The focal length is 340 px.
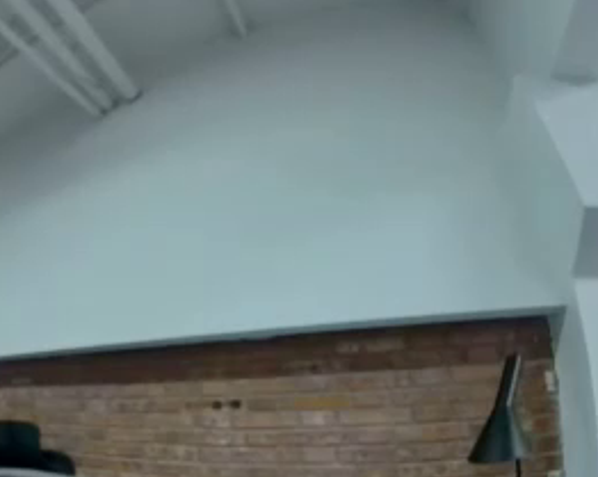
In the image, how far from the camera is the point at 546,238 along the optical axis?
0.965 metres

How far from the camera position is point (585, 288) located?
2.699 ft

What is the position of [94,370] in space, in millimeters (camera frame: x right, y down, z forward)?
(-850, 505, 1197)

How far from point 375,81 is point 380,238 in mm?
735

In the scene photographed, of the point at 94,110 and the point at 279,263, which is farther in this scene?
the point at 94,110

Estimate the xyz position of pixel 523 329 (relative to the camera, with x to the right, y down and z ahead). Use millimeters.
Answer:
(726, 253, 972)

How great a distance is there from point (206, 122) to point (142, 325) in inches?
35.88

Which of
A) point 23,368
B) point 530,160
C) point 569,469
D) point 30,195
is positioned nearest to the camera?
point 569,469

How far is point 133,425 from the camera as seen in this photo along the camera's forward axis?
1053mm

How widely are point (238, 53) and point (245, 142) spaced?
25.85 inches

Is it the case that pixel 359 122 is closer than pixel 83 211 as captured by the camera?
Yes

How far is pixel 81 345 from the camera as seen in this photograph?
3.661ft

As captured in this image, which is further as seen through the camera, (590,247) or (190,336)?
(190,336)

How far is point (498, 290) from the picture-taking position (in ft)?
3.017

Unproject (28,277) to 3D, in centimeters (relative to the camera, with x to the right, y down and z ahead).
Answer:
(-127.2, 11.0, 136.4)

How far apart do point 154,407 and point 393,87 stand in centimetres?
153.6

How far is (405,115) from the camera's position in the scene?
1.293 meters

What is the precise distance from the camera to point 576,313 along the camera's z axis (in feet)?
2.665

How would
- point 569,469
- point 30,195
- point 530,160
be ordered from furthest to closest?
point 30,195, point 530,160, point 569,469

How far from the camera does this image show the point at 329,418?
0.952m

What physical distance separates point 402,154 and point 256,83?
2.476 feet

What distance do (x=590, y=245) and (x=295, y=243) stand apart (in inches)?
33.83

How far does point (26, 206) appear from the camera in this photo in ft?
5.308
